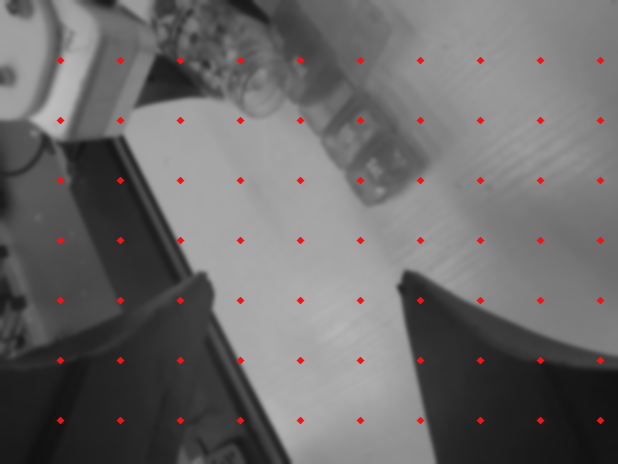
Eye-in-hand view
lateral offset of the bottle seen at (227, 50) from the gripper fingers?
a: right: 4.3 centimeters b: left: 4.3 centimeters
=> b
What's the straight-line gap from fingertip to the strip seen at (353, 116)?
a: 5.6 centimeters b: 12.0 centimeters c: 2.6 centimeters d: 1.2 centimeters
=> b
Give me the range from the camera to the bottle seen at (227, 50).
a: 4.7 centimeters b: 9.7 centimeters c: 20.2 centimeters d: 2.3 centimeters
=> c
